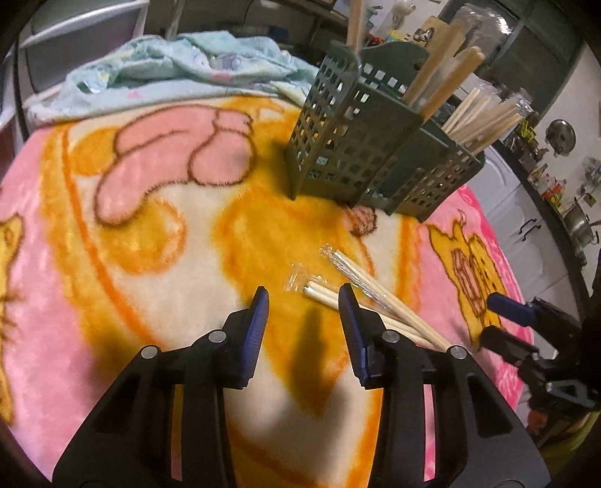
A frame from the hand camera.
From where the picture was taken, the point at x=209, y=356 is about 2.6 inches away.
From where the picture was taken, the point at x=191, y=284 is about 4.7 inches away.
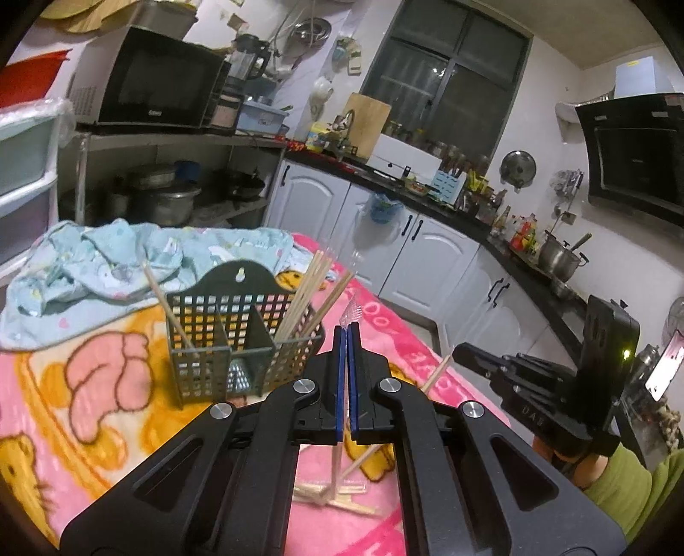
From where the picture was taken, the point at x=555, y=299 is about 28.3 inches away.
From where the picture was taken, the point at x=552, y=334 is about 23.2 inches away.
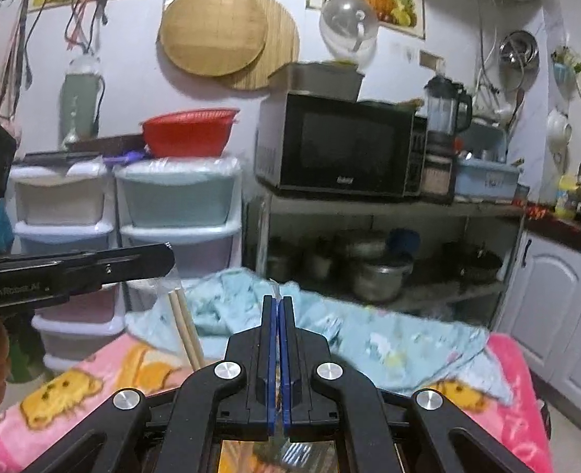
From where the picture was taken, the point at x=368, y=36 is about 40.2 inches away.
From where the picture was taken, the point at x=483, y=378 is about 19.0 inches away.
